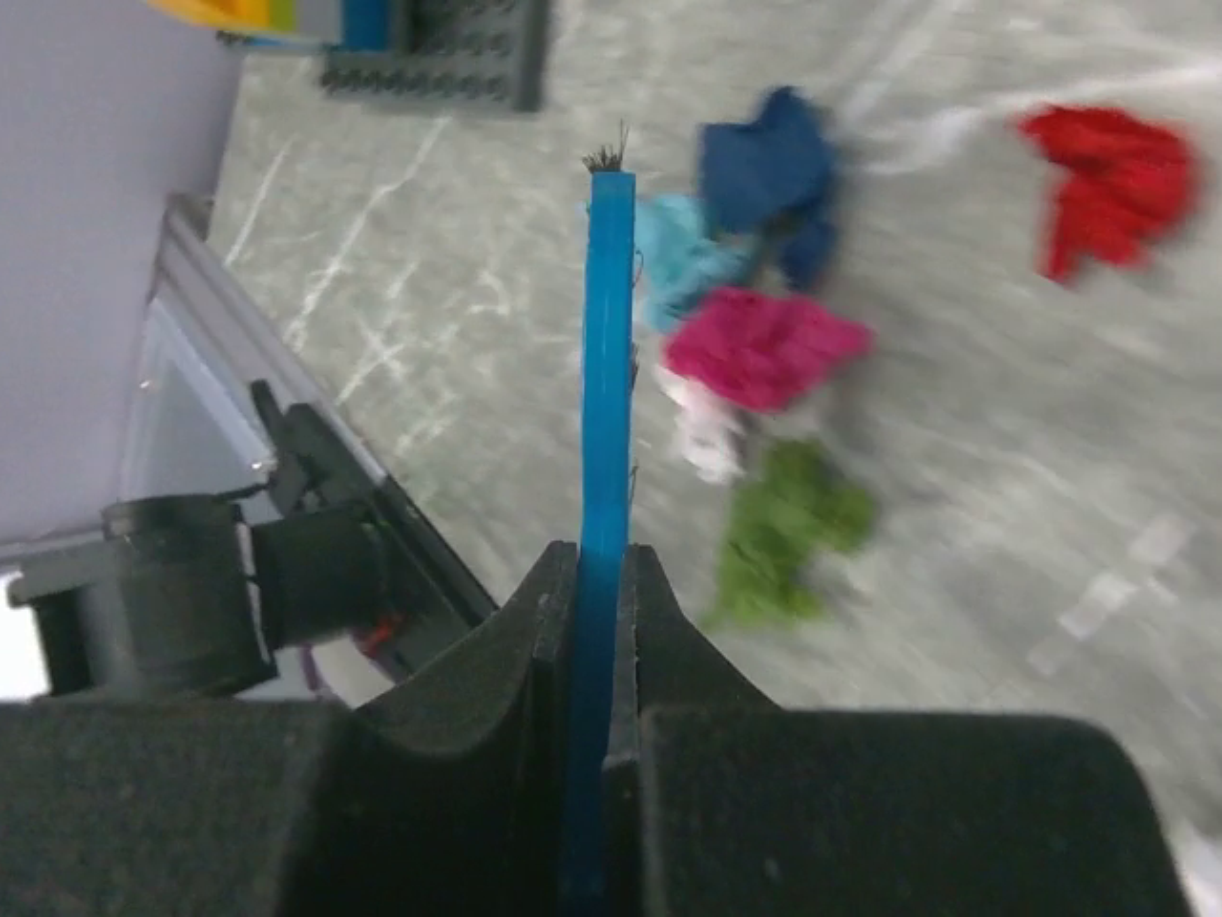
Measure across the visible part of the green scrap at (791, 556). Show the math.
True size ~ 6.3 cm
Edges: (776, 622), (819, 444)
Apparent size = sqrt((819 - 776)**2 + (622 - 444)**2) = 183 px
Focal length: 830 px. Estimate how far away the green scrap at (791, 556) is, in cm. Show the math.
Depth = focal length * true size / apparent size = 830 * 6.3 / 183 = 28.6 cm
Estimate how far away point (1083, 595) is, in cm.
22.8
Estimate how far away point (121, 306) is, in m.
0.565
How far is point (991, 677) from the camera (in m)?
0.246
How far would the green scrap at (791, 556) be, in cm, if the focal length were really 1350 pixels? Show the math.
Depth = focal length * true size / apparent size = 1350 * 6.3 / 183 = 46.5 cm
